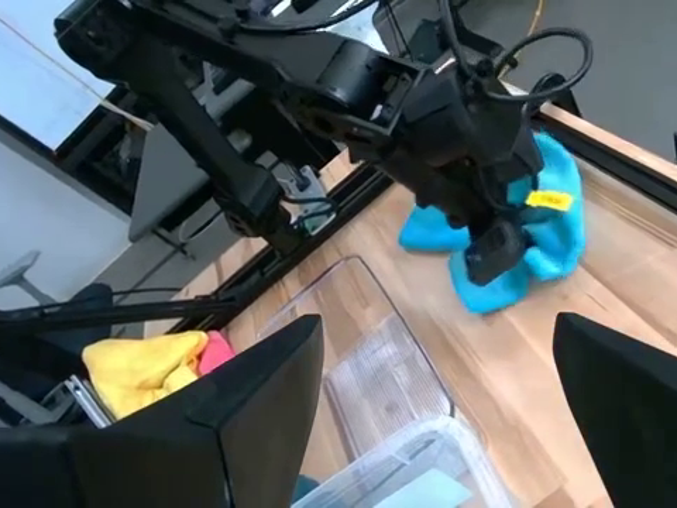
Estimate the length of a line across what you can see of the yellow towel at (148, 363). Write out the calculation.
Physical size ≈ 16.9 cm
Opposite edges: (93, 386), (206, 341)
Size in the image = √((206 - 93)² + (386 - 341)²) = 122 px
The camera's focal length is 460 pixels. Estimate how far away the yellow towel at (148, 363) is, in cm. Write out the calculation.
Distance from the camera = focal length · physical size / size in the image = 460 · 16.9 / 122 = 63.7 cm
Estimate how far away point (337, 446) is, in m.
0.49
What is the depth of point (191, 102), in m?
0.50
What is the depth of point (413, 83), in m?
0.35
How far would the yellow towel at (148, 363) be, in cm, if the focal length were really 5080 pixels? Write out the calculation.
Distance from the camera = focal length · physical size / size in the image = 5080 · 16.9 / 122 = 703.7 cm
